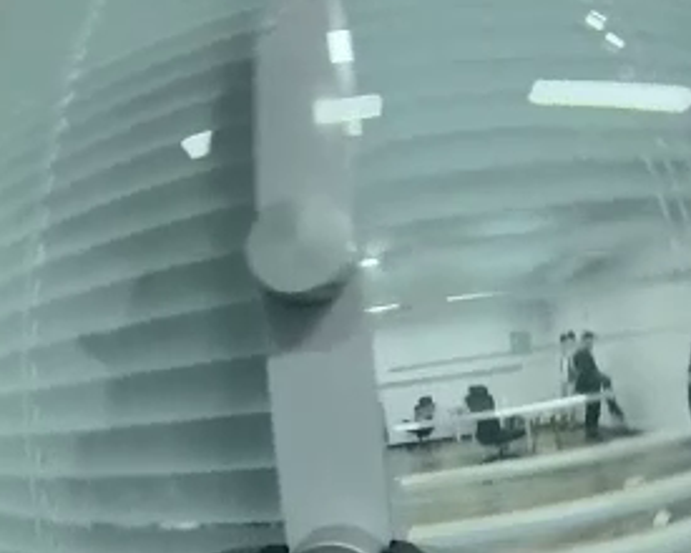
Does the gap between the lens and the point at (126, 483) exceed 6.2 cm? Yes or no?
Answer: yes
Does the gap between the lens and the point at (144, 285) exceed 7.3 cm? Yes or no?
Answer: yes
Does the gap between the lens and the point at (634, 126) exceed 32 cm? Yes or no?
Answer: no
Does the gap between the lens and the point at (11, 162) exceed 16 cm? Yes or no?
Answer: yes
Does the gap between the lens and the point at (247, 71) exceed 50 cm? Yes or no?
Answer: no
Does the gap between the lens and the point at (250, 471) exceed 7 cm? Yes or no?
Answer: yes
